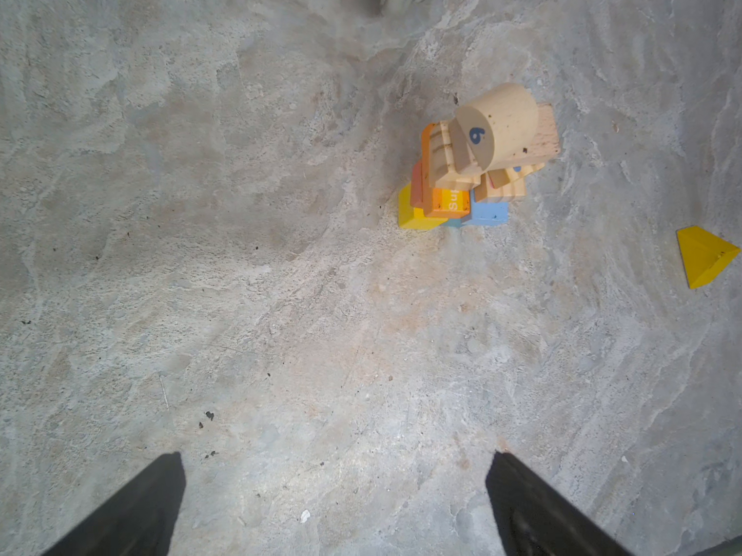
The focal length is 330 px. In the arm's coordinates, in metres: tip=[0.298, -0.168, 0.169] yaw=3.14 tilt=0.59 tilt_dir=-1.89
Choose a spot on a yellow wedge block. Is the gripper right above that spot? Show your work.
Yellow wedge block: pixel (708, 254)
Spot straight below the gripper: (290, 374)
Error right in the picture ≈ 0.404 m
Error up in the picture ≈ 0.096 m
Picture right, in the arm's axes = (cos(yaw), sin(yaw)) = (cos(3.14), sin(3.14)) = (-1.000, 0.002)
Picture up, in the arm's axes = (-sin(yaw), cos(yaw)) = (-0.002, -1.000)
Move = error right × picture right + error up × picture up = 0.404 × (-1.000, 0.002) + 0.096 × (-0.002, -1.000) = (-0.404, -0.095) m
New position = tip + move = (0.298, -0.168) + (-0.404, -0.095) = (-0.106, -0.263) m
Distance to move = √((-0.404)² + (-0.095)²) = 0.415 m
Lined up (within 0.02 m)? 0.415 ≥ 0.02, so no
